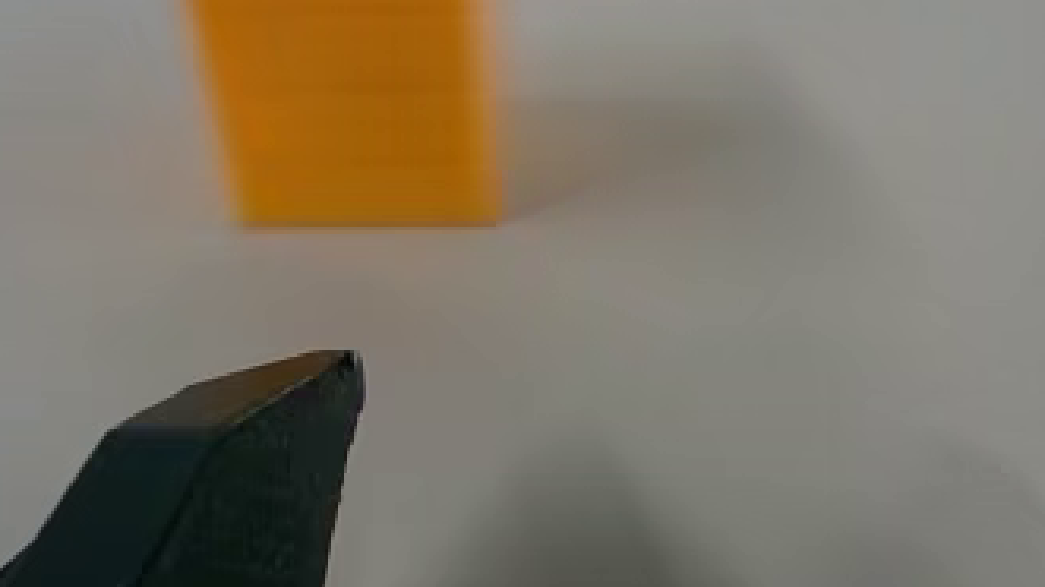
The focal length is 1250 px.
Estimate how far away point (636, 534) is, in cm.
11.7
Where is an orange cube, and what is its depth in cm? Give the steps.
Location: (342, 7)
Edges: (187, 18), (484, 3)
Span in the image = sqrt((484 - 187)^2 + (18 - 3)^2) = 297 px
Real span ≈ 3.2 cm
Distance from the camera = focal length * real span / span in the image = 1250 * 3.2 / 297 = 13.5 cm
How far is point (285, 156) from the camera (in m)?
0.146
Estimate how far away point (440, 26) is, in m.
0.137
